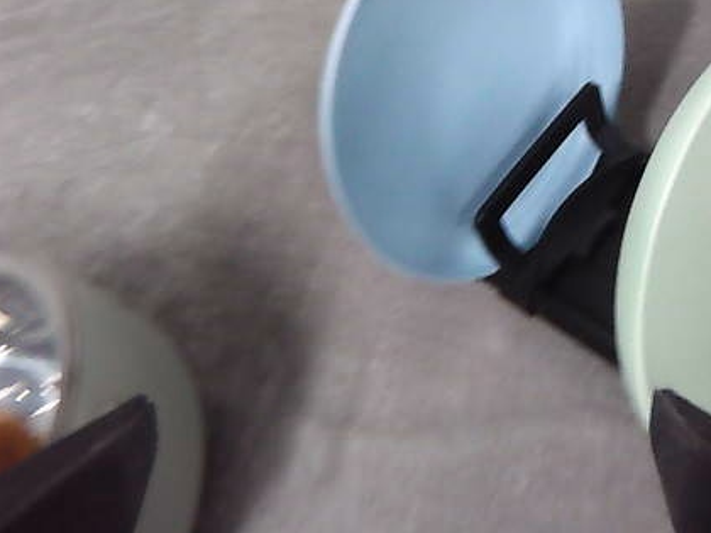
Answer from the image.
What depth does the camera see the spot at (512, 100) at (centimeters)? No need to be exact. 43 centimeters
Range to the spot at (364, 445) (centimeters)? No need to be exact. 45 centimeters
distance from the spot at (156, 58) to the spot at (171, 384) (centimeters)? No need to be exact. 37 centimeters
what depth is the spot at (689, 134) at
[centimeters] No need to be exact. 25 centimeters
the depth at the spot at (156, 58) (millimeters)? 697 millimeters
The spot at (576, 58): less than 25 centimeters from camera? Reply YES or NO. NO
